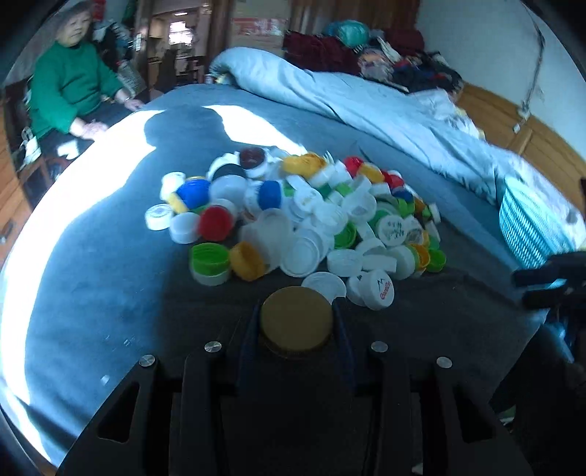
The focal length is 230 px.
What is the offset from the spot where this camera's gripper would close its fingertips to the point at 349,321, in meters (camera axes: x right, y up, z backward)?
(0.027, 0.000, 0.030)

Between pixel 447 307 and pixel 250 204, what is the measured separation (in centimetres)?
21.2

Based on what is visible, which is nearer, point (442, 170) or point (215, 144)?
point (215, 144)

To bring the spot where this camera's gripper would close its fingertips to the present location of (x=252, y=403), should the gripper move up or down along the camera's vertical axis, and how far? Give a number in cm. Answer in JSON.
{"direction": "down", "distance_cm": 5.7}

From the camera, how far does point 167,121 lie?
0.43m

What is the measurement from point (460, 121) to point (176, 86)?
4152mm

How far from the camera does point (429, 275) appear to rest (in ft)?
0.66

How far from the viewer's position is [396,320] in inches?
6.37

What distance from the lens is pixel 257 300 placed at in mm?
157

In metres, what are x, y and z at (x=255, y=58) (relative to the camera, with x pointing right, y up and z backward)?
(-0.164, 0.831, -0.721)

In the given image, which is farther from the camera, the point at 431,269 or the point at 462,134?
the point at 462,134

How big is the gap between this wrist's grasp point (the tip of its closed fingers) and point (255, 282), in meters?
0.05

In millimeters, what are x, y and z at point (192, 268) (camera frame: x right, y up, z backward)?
(-77, -16, -159)

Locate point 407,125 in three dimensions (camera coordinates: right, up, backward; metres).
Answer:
(0.403, 0.431, -0.636)

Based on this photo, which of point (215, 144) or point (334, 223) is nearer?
point (334, 223)

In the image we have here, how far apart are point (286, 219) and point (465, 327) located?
0.21 meters

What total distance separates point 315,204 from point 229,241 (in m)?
0.08

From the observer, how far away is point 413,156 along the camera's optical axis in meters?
0.56

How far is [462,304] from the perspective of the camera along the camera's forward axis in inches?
7.34

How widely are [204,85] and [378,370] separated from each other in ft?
4.08

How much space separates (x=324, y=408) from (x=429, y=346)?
0.335 ft

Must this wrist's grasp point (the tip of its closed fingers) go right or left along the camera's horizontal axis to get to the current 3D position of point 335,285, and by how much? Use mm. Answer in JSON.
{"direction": "right", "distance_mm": 32}

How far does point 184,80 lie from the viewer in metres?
2.87

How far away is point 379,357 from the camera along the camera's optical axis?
73 mm

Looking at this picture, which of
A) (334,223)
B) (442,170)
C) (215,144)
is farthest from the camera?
(442,170)

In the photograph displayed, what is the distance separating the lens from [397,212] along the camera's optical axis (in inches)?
8.10

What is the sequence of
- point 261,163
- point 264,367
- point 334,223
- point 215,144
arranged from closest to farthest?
point 264,367, point 334,223, point 261,163, point 215,144
